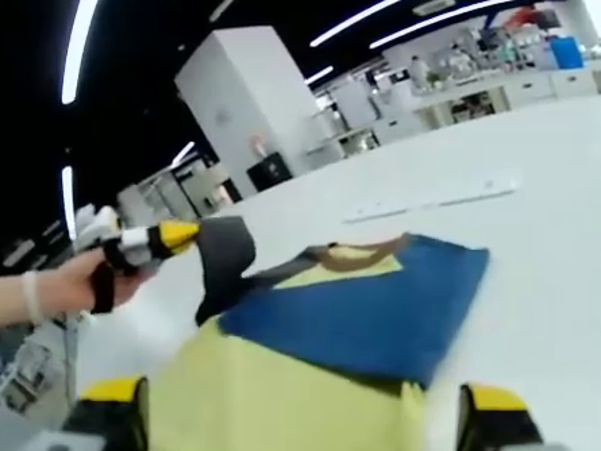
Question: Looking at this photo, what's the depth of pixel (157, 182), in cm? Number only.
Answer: 565.5

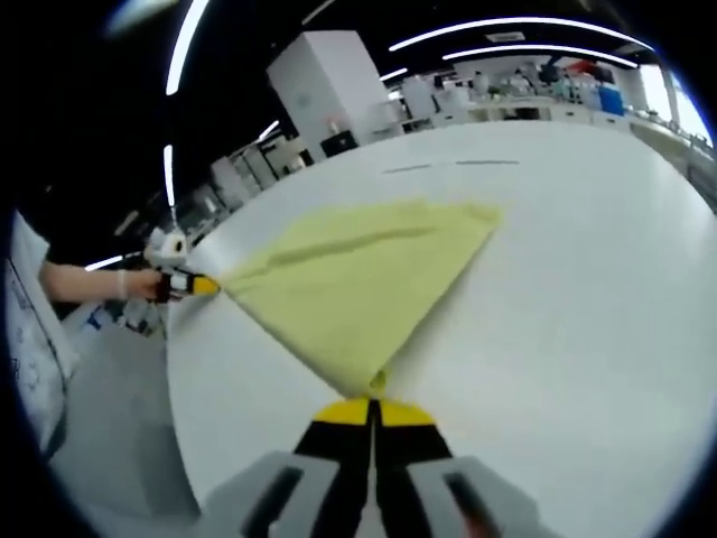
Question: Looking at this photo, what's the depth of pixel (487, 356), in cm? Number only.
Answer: 11.4

